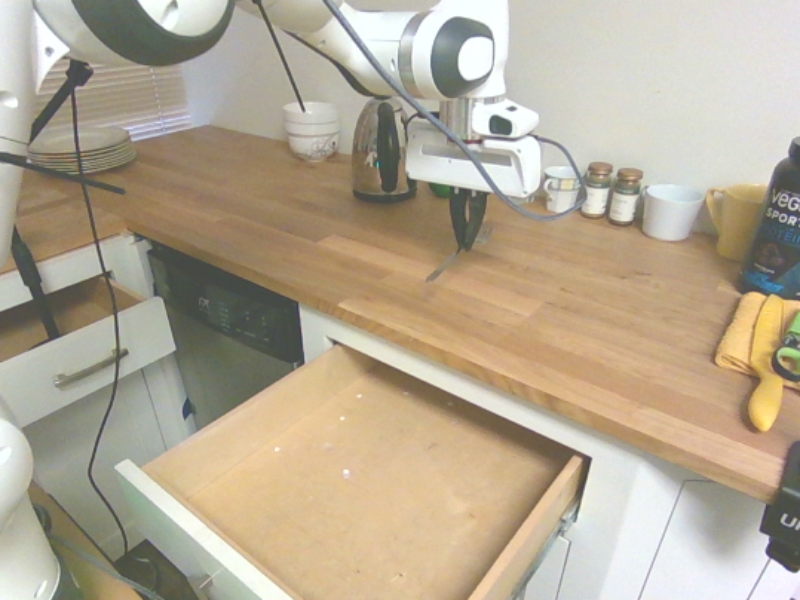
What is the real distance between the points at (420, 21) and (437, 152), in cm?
20.1
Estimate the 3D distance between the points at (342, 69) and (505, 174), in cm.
24.8
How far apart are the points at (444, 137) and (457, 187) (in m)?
0.07
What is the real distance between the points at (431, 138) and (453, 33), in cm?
19.2
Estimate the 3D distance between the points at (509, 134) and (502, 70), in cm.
8.3
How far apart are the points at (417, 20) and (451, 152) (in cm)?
19.5
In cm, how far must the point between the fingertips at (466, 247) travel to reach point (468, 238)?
2.4
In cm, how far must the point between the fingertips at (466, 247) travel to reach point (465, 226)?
3.4
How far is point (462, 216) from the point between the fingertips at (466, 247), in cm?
5.3
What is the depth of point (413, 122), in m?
0.83
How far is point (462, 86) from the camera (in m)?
0.66
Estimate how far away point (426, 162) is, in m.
0.83
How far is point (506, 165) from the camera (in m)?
0.76
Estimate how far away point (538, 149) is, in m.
0.75
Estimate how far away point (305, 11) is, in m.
0.48
